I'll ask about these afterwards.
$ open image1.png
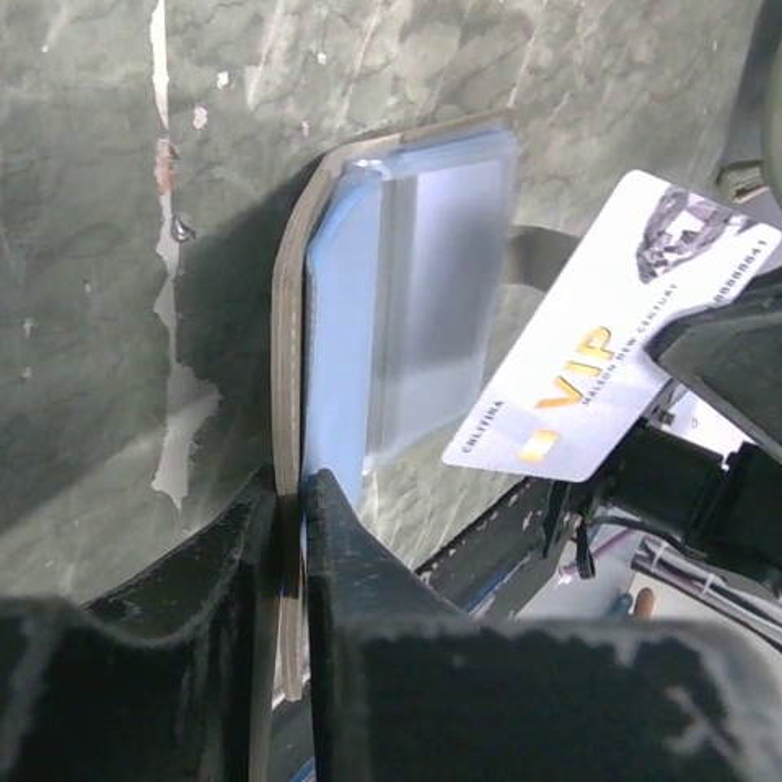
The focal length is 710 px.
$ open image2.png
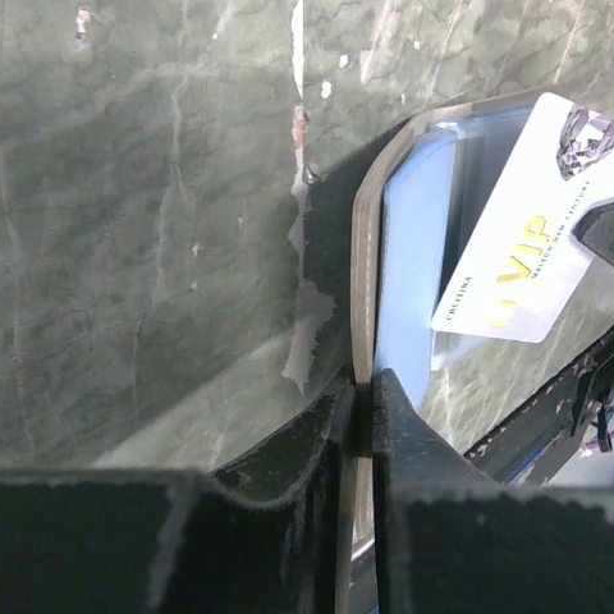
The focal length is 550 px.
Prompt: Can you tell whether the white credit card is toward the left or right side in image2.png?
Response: right

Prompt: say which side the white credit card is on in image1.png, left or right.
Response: right

